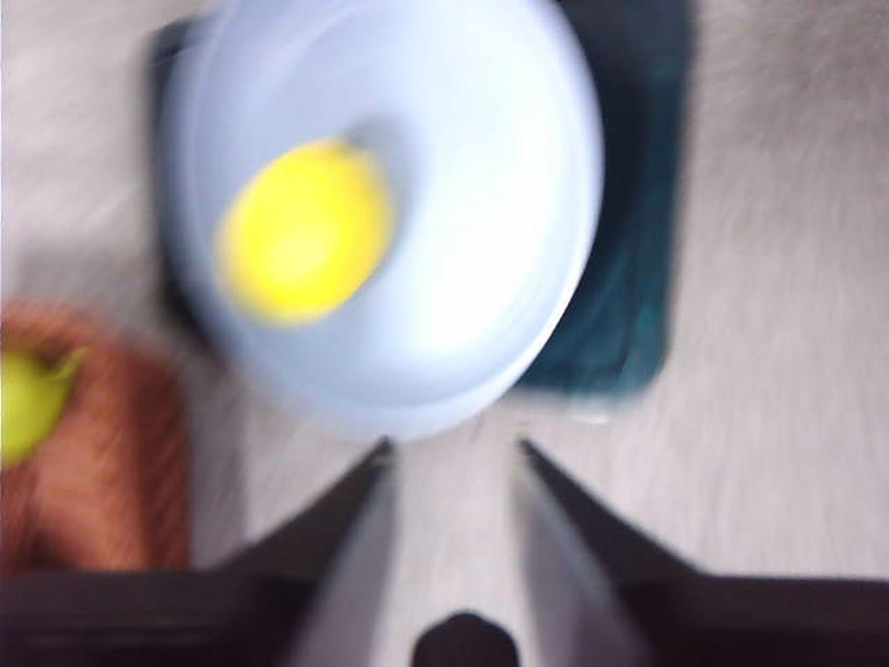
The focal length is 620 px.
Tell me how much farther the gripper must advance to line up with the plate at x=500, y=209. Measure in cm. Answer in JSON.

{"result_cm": 13.7}

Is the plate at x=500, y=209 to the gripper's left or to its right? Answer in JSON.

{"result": "right"}

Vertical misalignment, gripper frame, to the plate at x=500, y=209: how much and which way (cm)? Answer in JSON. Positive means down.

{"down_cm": -2.9}

